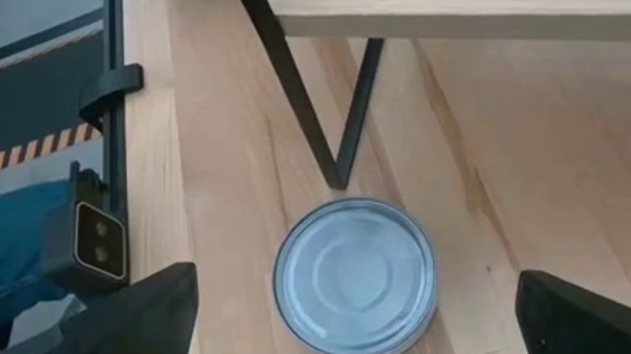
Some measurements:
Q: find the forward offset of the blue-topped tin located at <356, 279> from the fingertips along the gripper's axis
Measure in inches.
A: 5.0
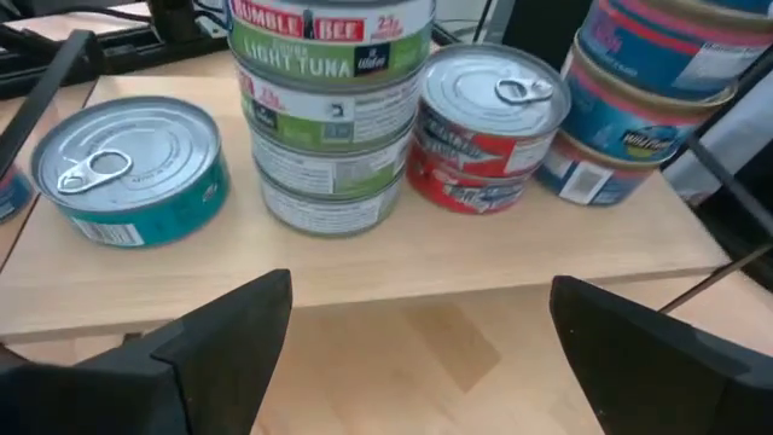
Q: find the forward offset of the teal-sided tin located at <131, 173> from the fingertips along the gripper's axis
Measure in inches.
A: 3.4
